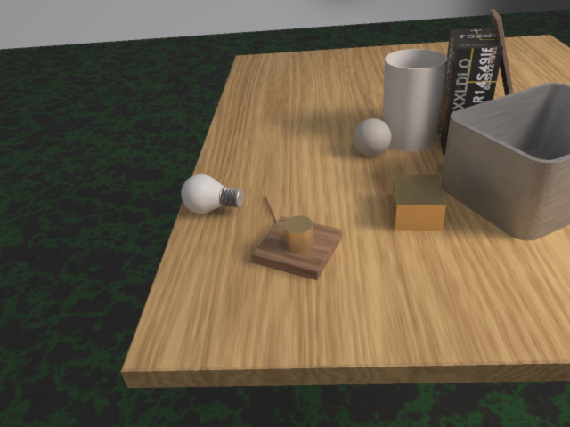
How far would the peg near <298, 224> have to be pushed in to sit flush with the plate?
Approximately 3.0 cm.

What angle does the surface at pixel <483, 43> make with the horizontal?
Approximately 0°.

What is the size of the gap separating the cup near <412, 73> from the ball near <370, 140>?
Approximately 0.6 cm.

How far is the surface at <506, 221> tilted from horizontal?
Approximately 90°.

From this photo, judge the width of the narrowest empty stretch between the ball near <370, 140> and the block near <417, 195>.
Approximately 10.2 cm.

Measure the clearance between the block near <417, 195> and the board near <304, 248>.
Approximately 6.6 cm.

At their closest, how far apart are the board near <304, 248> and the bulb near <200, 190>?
Approximately 5.7 cm.

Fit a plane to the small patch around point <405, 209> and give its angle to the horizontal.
Approximately 89°.

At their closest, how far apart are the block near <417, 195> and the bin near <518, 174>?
Approximately 2.5 cm.

